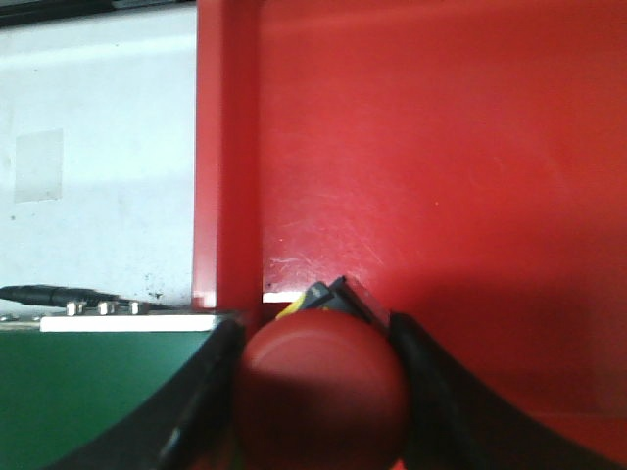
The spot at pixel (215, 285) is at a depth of 0.21 metres.
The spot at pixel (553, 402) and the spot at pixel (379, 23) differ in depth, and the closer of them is the spot at pixel (553, 402).
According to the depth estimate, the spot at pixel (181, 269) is 0.25 metres from the camera.
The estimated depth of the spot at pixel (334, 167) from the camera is 0.25 metres.
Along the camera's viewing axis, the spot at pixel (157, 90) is 0.28 metres out.
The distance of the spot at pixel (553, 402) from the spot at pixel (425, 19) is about 0.19 metres.
